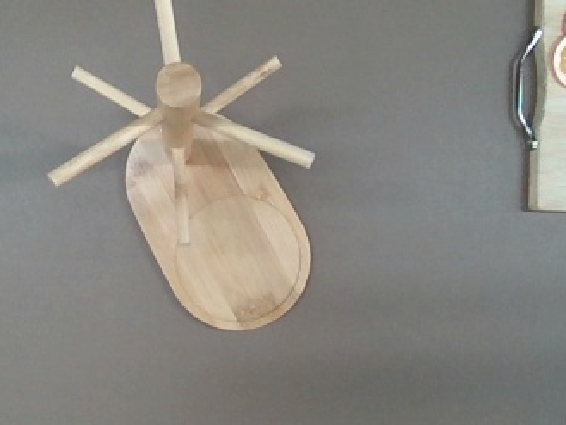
In this picture, how far from the camera is point column 253, row 375? Report lengths in m. Just the number.
=> 0.643
Say whether point column 504, row 307 is located less than 1.4 m from the camera that shot this. Write 1 for yes and 0 for no.
=> 1
How far into the scene is the mug tree seen at column 215, row 202, counting from the camera? Report lengths in m. Just the number.
=> 0.632
